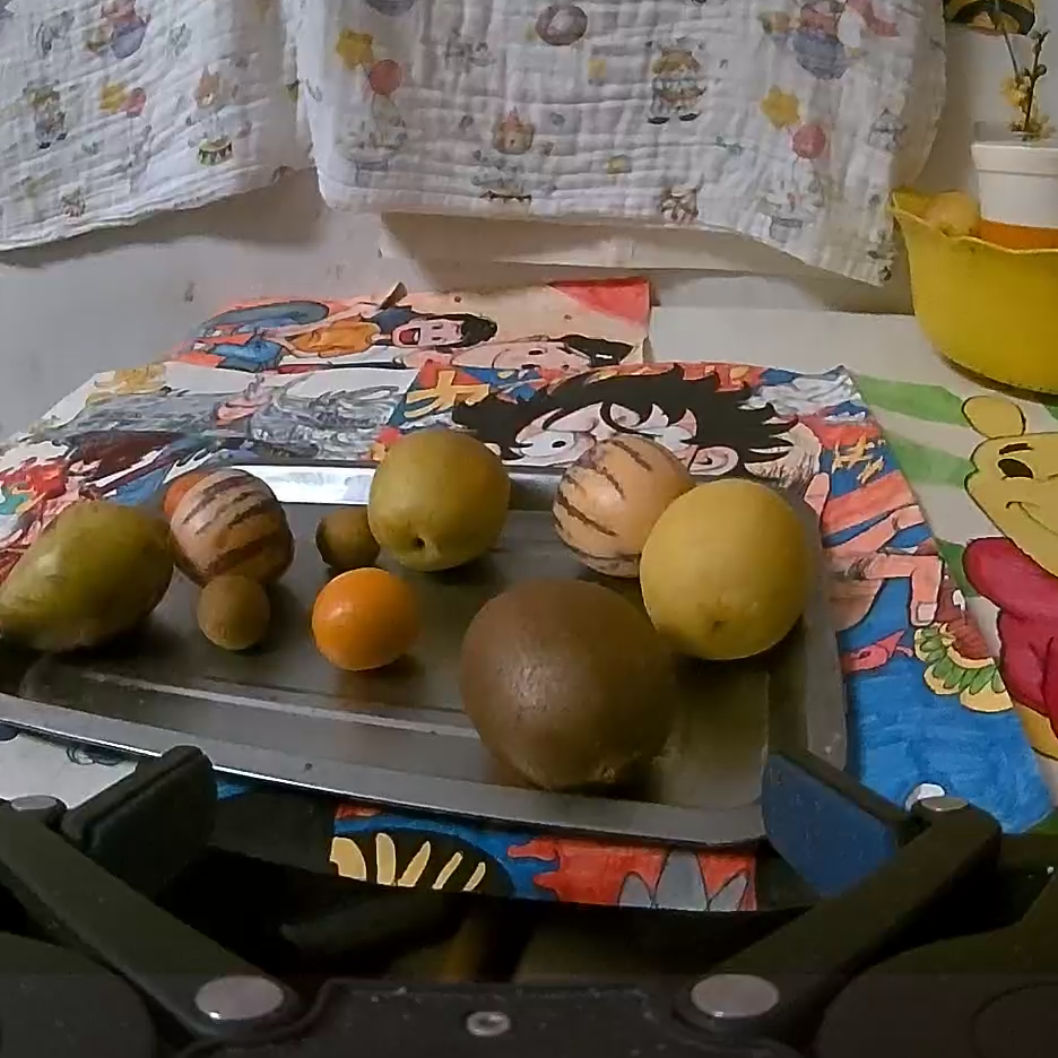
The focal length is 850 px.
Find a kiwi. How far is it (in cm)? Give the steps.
Location: (570, 692)
Edges: (461, 685), (675, 685)
Apparent size = 675 - 461 = 214 px
Real size ~ 5.6 cm
Distance from the camera = focal length * real size / apparent size = 850 * 5.6 / 214 = 22.2 cm
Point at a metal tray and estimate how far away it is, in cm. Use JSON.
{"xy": [275, 712], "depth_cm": 27.4}
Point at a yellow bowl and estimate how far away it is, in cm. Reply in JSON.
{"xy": [1029, 320], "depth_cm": 39.8}
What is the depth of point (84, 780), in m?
0.25
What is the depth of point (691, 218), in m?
0.57
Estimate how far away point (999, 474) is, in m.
0.37
